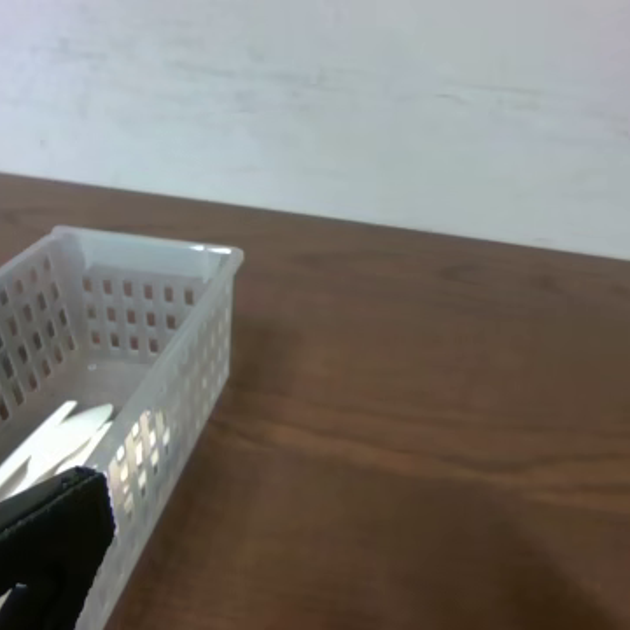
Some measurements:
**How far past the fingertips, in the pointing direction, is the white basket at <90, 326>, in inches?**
10.3 in.

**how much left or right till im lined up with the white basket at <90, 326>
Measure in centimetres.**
My estimate is 18.6 cm to the left.

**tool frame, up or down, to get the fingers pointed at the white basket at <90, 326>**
Shift down.

